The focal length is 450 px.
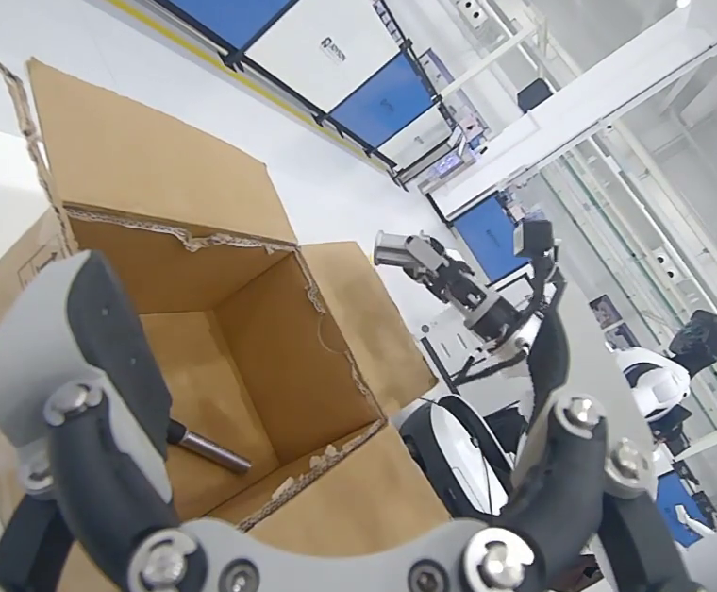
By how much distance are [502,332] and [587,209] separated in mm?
7488

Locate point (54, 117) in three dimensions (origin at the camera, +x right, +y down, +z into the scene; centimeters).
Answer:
(-21.3, -12.4, 29.1)

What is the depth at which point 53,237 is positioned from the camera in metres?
0.272

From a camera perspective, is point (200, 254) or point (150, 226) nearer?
point (150, 226)

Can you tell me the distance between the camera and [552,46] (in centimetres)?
644.2

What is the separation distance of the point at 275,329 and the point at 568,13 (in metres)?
7.774

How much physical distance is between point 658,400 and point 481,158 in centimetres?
541.1

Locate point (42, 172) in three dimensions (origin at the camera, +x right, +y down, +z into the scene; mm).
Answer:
(-204, -79, 271)

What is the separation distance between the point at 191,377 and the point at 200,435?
76 mm

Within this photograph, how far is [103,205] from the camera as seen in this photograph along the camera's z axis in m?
0.300

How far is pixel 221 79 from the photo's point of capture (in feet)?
9.331

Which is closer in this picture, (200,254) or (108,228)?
(108,228)

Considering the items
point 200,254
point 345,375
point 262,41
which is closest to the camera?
point 200,254

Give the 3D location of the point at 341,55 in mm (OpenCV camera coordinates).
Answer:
(-137, -1965, 3533)

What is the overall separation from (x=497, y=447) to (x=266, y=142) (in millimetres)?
2272

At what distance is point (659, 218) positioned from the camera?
22.105ft

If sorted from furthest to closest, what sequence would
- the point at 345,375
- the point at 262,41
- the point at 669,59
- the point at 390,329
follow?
the point at 669,59 > the point at 262,41 > the point at 390,329 > the point at 345,375

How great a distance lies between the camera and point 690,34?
17.388ft

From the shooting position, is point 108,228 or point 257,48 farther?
point 257,48

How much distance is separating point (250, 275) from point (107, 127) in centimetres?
24.1

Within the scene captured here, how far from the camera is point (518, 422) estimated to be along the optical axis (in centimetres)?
235.0

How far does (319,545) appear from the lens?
31.1cm

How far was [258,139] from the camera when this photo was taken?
2854 mm
